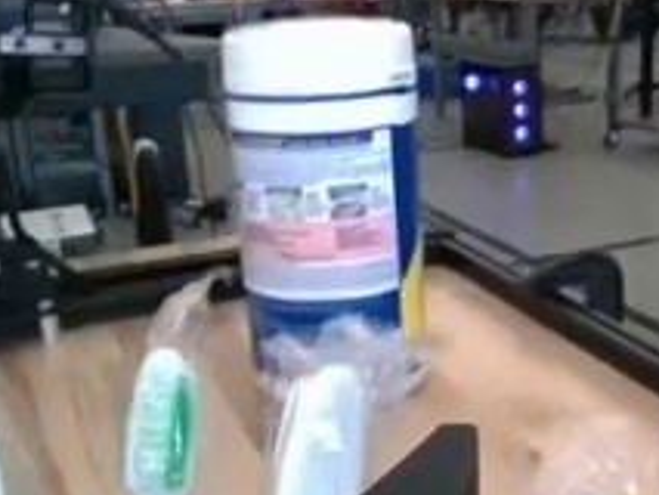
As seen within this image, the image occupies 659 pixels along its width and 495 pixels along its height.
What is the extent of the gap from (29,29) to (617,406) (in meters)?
0.39

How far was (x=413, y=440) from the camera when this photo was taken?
545mm

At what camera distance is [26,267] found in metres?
0.75

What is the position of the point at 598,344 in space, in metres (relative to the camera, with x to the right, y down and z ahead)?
(0.176, 0.063, 0.636)

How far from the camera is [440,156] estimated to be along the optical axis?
17.382 feet

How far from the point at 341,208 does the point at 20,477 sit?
216 mm

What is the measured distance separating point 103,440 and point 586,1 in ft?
17.02

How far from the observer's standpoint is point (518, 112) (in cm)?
510.8

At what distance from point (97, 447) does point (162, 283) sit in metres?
0.24

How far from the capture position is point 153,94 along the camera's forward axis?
4.152 ft

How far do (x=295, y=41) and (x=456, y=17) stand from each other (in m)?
5.46

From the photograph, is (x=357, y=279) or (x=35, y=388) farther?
(x=35, y=388)

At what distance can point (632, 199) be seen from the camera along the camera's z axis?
14.317ft

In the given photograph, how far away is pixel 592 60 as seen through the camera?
578.0 centimetres

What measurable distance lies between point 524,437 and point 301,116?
210 mm

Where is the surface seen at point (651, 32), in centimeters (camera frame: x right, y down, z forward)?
(173.1, -115.2, 525.4)

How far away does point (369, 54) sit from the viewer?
1.782 feet

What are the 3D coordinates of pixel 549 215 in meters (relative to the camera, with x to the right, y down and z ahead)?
(0.948, -0.137, 4.227)

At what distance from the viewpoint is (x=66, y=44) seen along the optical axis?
1.949ft
